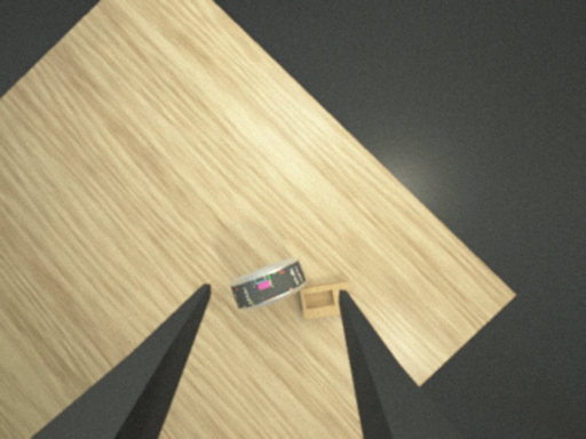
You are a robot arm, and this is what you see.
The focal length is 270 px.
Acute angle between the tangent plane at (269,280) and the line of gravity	76 degrees
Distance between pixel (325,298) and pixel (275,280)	4 inches
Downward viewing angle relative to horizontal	84 degrees
